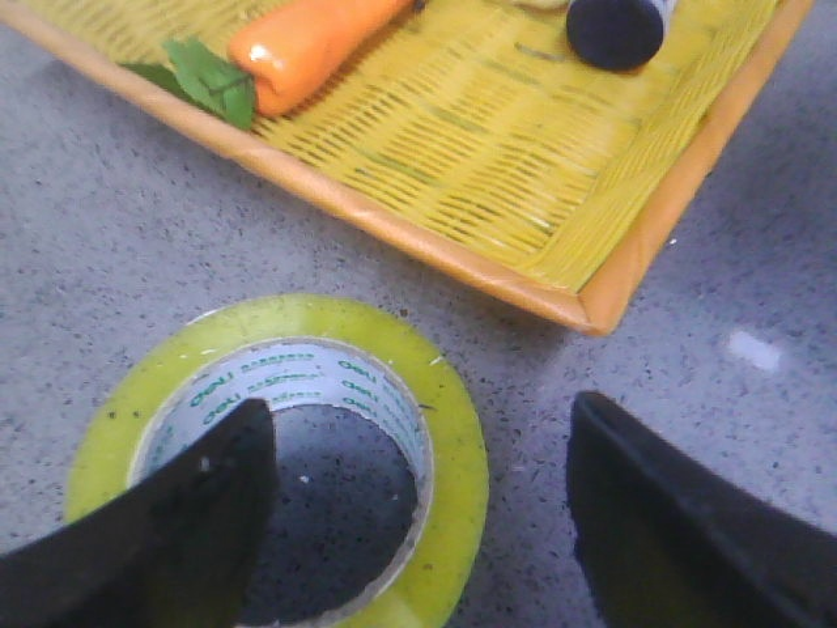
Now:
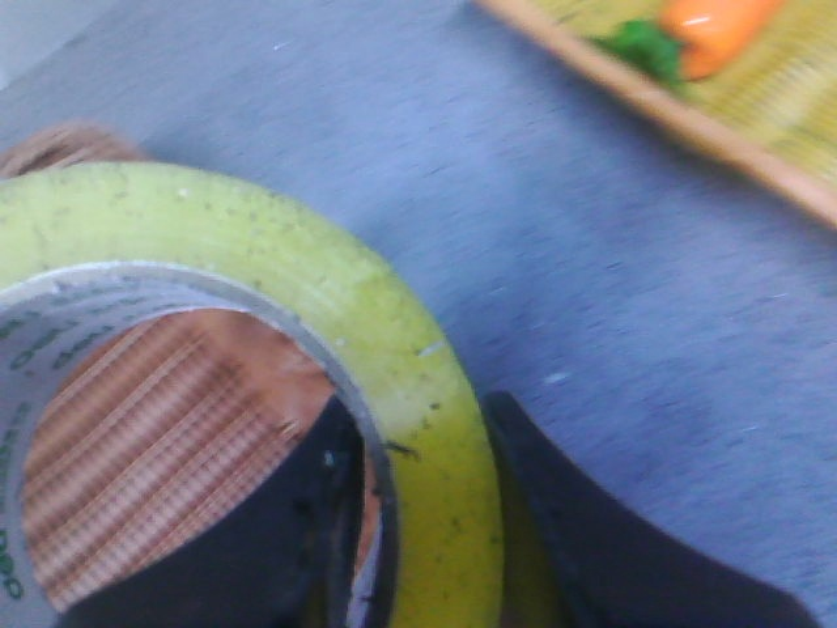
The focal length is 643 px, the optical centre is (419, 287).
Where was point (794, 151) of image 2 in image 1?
[376, 174]
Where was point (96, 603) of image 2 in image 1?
on the gripper
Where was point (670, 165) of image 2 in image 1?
[259, 200]
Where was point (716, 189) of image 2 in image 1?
[305, 218]
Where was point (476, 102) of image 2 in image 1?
[48, 152]
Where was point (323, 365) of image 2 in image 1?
moved
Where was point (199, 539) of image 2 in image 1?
on the gripper
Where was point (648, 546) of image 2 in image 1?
on the gripper
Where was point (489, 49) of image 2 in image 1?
[71, 100]
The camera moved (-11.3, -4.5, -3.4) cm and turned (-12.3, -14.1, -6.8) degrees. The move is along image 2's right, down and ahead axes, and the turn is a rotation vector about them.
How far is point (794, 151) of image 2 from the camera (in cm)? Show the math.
Match in image 1: (376, 174)
Lens distortion: small
Without the rotation = (376, 174) rotated by (12.3, 14.1, 6.8) degrees = (562, 25)
Shift in x = 562 - 794 = -232 px
Pixels from centre = 562 - 419 = 143 px
Depth = (focal length * move right - pixels from centre * move ahead) / shift = (643 * (-11.3) - 143 * (-3.4)) / (-232) = (-7265.9 - (-486.2)) / (-232) = -6779.7 / (-232) = 29.2 cm
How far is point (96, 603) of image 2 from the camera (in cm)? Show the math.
Match in image 1: it moves with the camera, so can't triangulate
Estimated depth ~ 4.9 cm
